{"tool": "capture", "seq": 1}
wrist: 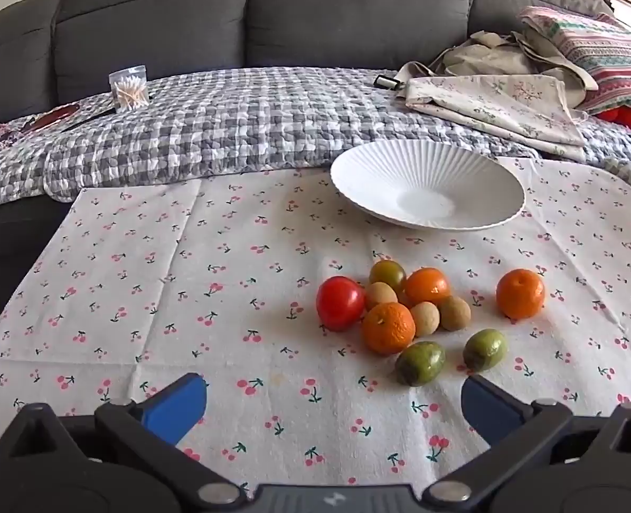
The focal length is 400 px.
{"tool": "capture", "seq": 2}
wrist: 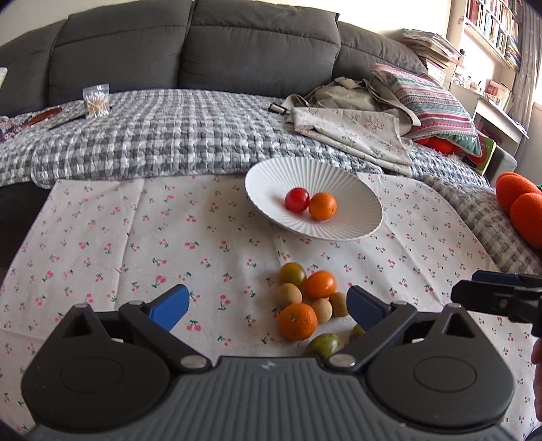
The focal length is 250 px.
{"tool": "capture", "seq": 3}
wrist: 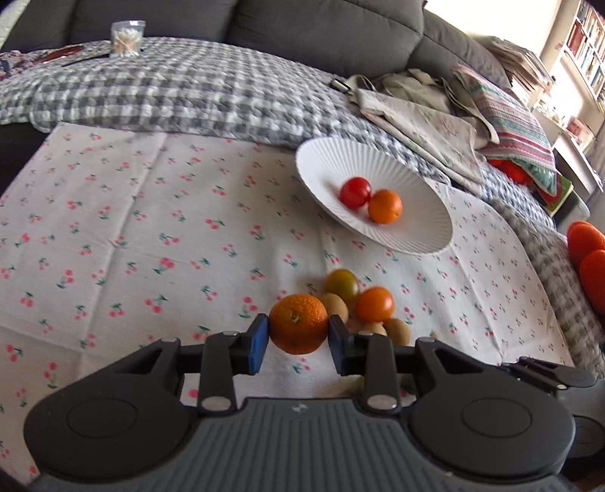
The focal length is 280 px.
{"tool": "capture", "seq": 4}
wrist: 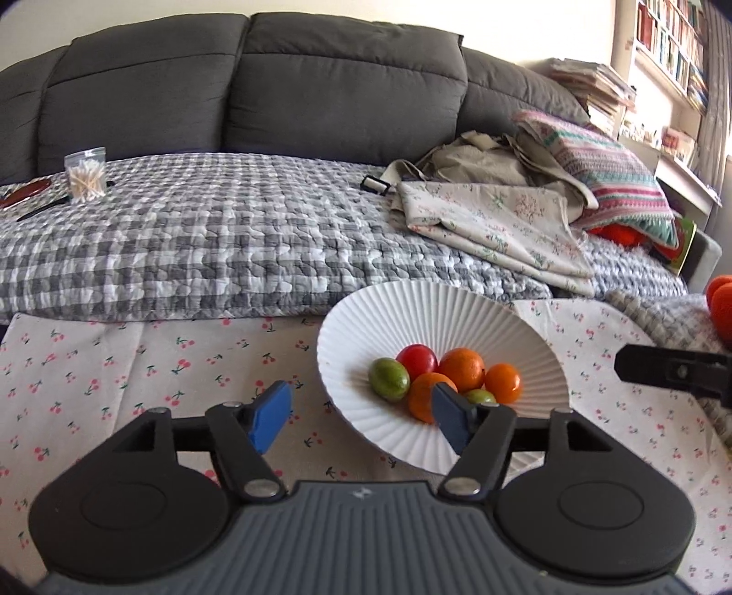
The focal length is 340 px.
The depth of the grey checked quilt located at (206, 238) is 32.4 centimetres.
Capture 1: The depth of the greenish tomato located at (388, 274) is 31.2 centimetres.
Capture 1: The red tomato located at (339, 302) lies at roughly 27.8 centimetres from the camera.
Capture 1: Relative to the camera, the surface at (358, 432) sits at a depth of 22.2 centimetres.
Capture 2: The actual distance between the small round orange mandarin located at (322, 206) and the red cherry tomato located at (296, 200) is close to 3.9 centimetres.
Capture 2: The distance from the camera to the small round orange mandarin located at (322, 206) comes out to 35.6 centimetres.
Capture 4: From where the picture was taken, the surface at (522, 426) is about 8.6 centimetres away.
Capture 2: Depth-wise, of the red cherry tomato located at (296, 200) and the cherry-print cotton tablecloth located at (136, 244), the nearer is the cherry-print cotton tablecloth.
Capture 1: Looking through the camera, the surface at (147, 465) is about 6.6 centimetres away.
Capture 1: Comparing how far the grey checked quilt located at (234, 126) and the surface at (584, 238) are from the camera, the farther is the grey checked quilt located at (234, 126).
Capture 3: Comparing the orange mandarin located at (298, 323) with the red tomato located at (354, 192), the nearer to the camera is the orange mandarin.
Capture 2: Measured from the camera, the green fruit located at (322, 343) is 20.8 centimetres away.
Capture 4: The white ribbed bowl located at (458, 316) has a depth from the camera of 33.1 centimetres.
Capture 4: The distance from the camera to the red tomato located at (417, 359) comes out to 25.9 centimetres.
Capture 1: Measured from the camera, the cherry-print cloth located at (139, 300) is 32.5 centimetres away.
